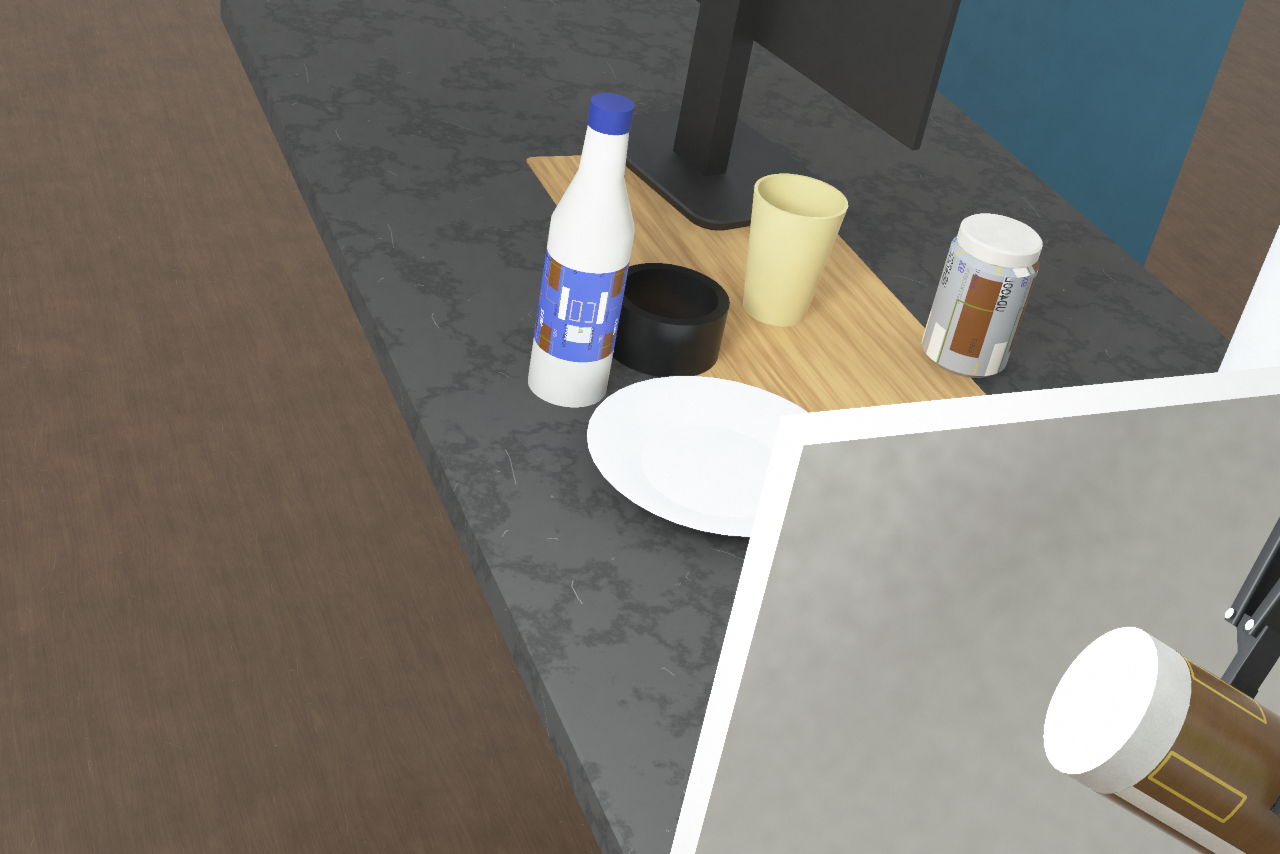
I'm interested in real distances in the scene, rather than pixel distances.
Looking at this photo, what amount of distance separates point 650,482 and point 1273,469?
0.484 metres

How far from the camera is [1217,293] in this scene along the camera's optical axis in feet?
10.887

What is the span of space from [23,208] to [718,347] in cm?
194.6

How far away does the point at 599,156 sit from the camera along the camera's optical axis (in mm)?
1122

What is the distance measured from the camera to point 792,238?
4.299ft

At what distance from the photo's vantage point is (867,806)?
2.629ft

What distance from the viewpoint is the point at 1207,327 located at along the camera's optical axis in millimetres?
1489

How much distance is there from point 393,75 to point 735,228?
407 millimetres

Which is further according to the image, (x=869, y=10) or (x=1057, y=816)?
(x=869, y=10)

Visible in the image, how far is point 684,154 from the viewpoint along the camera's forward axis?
5.169 feet

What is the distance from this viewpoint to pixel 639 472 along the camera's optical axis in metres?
1.157

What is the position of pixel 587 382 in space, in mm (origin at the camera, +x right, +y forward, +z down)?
(-39, 1212, -33)

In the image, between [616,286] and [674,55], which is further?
[674,55]

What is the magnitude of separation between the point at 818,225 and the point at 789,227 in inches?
0.90

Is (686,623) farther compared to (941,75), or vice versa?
(941,75)

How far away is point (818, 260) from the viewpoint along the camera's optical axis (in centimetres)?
133.2

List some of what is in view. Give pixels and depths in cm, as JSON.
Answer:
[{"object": "monitor", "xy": [818, 42], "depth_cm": 142.1}]

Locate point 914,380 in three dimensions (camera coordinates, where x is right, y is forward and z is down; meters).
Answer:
(0.222, 1.331, -0.038)
